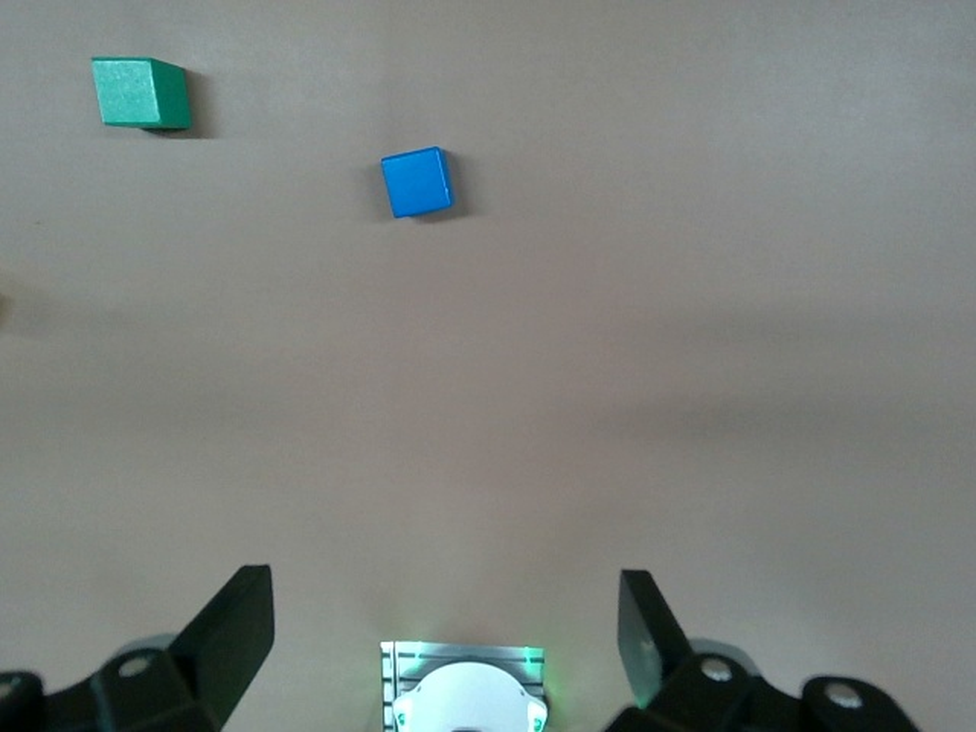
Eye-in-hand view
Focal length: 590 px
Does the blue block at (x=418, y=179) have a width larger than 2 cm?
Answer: yes
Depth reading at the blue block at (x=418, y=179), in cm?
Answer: 48.9
